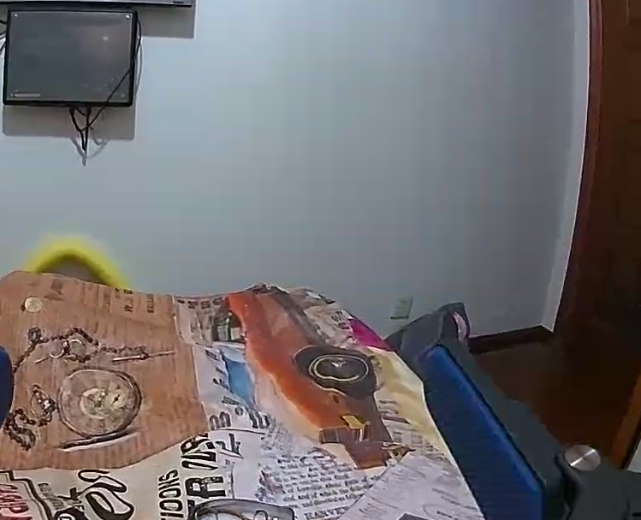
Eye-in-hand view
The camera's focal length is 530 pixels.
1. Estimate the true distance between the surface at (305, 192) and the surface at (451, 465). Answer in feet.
4.2
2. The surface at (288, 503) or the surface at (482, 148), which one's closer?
surface at (288, 503)
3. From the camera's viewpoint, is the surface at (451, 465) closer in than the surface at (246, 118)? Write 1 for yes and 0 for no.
1
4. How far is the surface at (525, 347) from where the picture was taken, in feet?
7.7
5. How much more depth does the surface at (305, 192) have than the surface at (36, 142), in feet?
1.2
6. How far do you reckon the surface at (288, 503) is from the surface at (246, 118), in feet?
4.3
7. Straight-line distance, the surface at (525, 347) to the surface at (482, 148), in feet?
3.2
